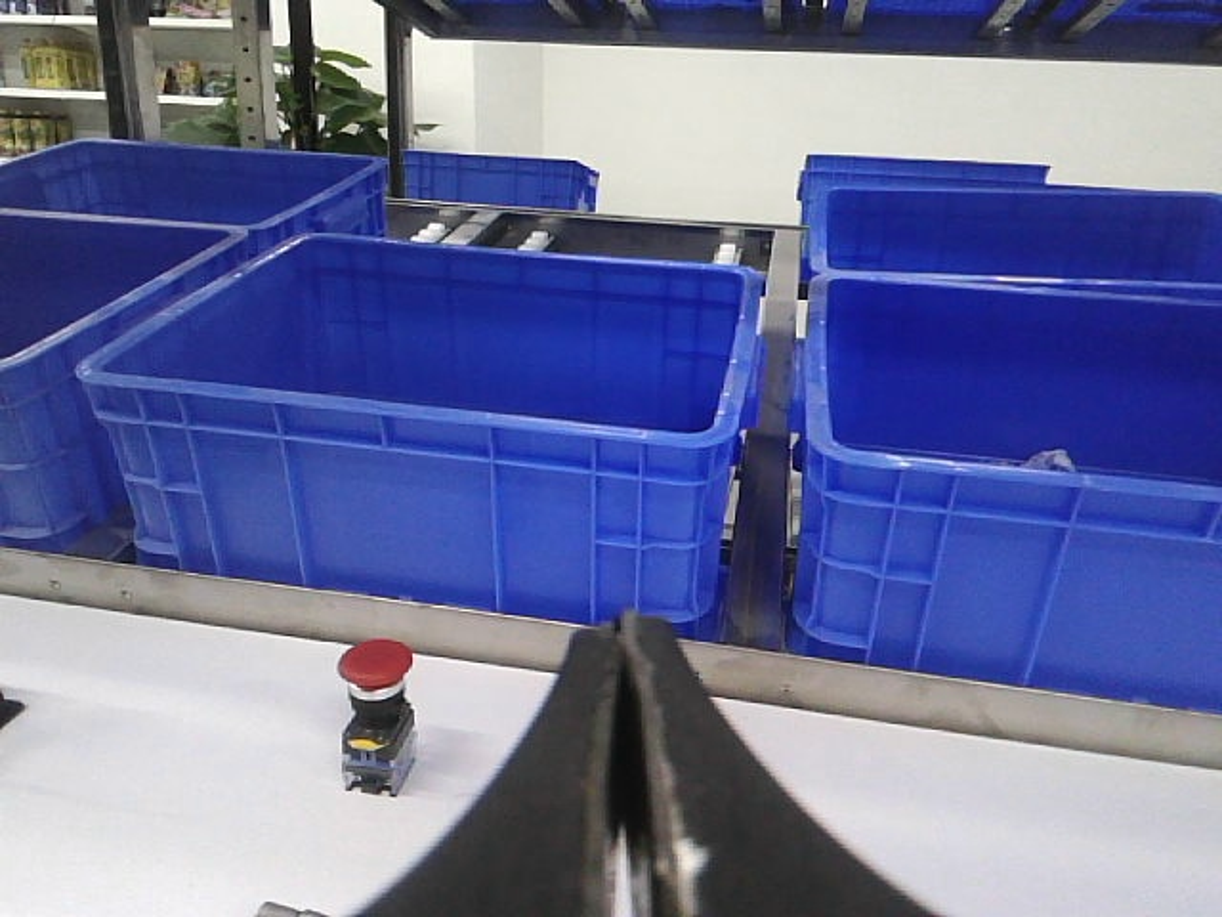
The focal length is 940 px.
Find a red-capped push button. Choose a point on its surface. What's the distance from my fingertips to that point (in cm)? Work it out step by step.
Where the fingertips would meet: at (629, 695), depth: about 11.7 cm
Red-capped push button: at (377, 717), depth: about 49.6 cm
Ahead = object depth - fingertip depth = 49.6 - 11.7 = 37.9 cm
Right of the fingertips: about -12.3 cm
Down from the fingertips: about 11.5 cm
Straight-line distance = sqrt(ahead^2 + right^2 + down^2) = sqrt(37.9^2 + (-12.3)^2 + 11.5^2) = 41.5 cm
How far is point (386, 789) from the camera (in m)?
0.510
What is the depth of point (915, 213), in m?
1.035
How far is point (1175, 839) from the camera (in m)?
0.498
